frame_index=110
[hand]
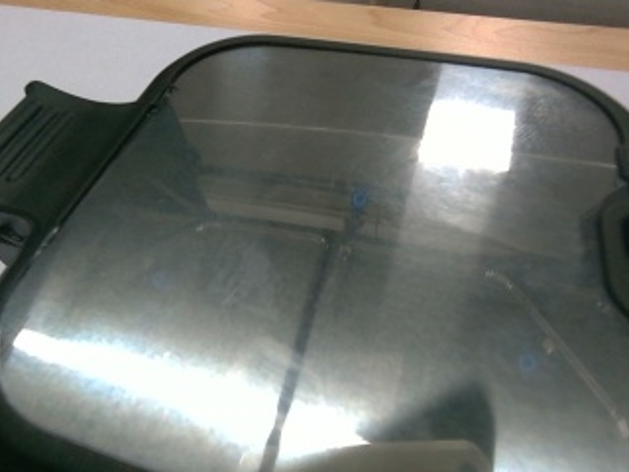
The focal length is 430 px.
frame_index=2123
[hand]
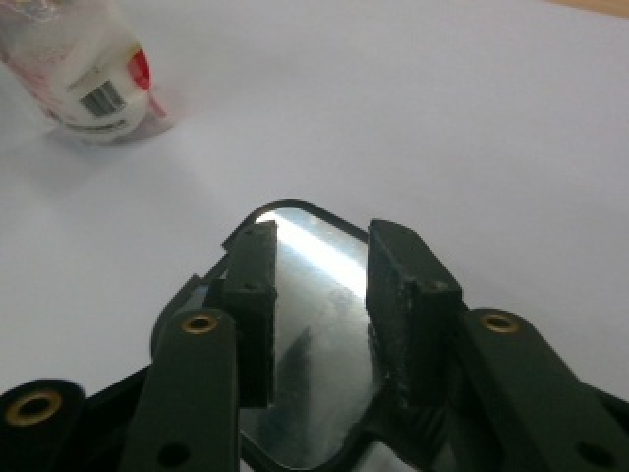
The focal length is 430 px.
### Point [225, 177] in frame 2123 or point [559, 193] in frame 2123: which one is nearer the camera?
Point [559, 193] in frame 2123.

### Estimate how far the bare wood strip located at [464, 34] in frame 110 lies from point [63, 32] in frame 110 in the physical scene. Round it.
24 cm.

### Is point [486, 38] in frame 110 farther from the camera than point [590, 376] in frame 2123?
Yep.

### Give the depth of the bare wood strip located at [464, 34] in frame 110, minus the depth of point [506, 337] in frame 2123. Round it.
20 cm.

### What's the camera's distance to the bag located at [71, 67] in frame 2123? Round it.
26 cm.

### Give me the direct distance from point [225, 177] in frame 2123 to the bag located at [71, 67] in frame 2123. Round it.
12 cm.

